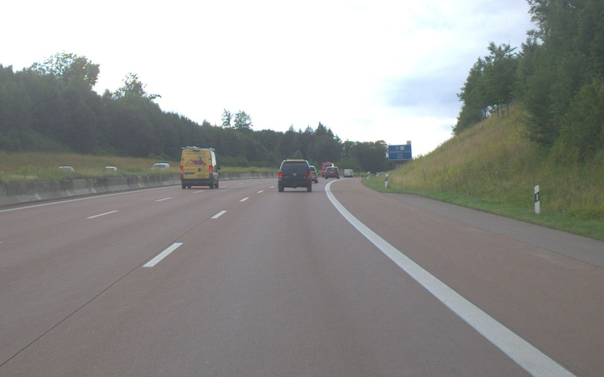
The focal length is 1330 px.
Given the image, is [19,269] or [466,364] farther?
[19,269]

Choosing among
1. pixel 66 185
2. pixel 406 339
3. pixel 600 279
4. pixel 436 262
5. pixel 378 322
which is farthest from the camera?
pixel 66 185

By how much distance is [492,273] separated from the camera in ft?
61.0

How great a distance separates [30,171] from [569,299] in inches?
1684

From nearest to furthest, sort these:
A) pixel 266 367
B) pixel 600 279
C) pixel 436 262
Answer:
1. pixel 266 367
2. pixel 600 279
3. pixel 436 262

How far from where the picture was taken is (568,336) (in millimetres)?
11897

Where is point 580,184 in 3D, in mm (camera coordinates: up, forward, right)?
(141, 48364, 10080)

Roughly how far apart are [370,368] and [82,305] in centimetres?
507

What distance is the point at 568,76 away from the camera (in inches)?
2443

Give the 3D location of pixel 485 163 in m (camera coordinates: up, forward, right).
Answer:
(1.31, 71.17, 9.78)

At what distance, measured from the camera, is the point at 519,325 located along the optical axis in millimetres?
12606

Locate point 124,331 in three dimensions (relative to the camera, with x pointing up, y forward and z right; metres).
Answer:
(-1.29, 12.00, -1.61)

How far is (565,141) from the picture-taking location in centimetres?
6089

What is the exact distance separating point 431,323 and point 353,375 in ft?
10.7

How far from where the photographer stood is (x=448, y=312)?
13.7 m

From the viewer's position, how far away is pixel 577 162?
182 ft

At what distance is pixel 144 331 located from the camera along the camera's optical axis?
11920 mm

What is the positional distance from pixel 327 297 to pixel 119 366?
547 cm

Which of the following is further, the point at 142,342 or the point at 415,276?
the point at 415,276

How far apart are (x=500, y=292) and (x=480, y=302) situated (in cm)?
117

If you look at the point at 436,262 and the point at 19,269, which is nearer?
the point at 19,269

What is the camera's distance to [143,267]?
18940mm

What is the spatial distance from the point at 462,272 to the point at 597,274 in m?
1.85
